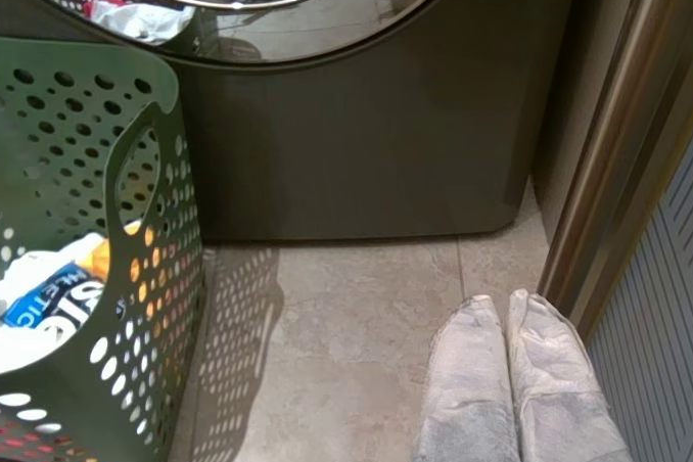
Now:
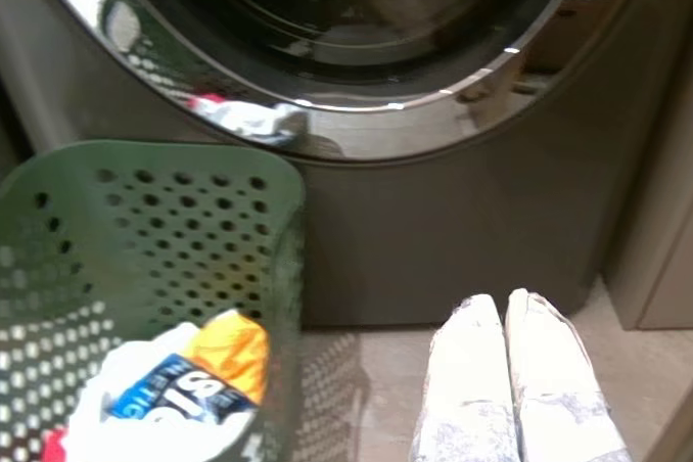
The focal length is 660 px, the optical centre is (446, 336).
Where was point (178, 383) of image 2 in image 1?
[71, 293]
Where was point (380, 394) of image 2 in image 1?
[293, 309]
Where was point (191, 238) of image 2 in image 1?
[85, 144]
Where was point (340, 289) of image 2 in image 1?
[260, 203]
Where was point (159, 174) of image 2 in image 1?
[39, 74]
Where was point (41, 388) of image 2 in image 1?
out of view
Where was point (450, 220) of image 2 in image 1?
[354, 130]
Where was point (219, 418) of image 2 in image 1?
hidden
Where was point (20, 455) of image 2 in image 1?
out of view
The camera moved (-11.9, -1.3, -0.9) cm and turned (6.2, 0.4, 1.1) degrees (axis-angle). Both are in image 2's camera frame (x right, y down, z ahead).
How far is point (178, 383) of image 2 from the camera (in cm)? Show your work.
Match in image 1: (71, 293)
Lens distortion: small
With the camera's turn undone = (71, 293) rotated by (-6.2, -0.4, -1.1) degrees = (65, 372)
Disparity in x = 65 − 178 = -113 px
Pixels from centre = 65 − 446 = -381 px
Depth = (focal length × move right − pixels from centre × move ahead) ÷ disparity = (660 × (-11.9) − (-381) × (-0.9)) ÷ (-113) = (-7854 − 342.9) ÷ (-113) = -8196.9 ÷ (-113) = 72.5 cm
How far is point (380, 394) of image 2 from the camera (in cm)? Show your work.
Match in image 1: (293, 309)
Lens distortion: small
With the camera's turn undone = (293, 309) rotated by (-6.2, -0.4, -1.1) degrees = (288, 384)
Disparity in x = 288 − 380 = -92 px
Pixels from centre = 288 − 446 = -158 px
Depth = (focal length × move right − pixels from centre × move ahead) ÷ disparity = (660 × (-11.9) − (-158) × (-0.9)) ÷ (-92) = (-7854 − 142.2) ÷ (-92) = -7996.2 ÷ (-92) = 86.9 cm
